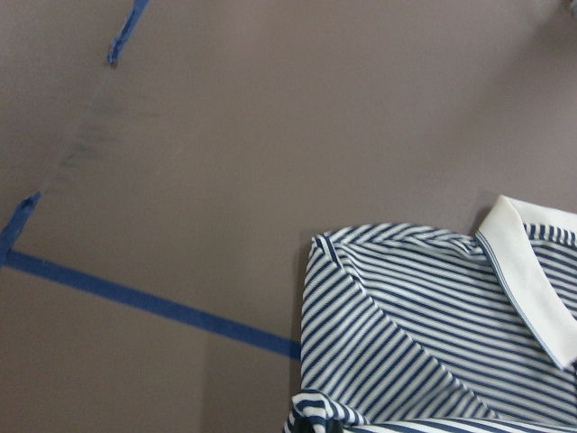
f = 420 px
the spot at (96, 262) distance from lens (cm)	25.5
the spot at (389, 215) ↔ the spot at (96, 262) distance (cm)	19.7
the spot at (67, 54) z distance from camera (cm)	29.9
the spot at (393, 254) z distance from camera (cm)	28.8
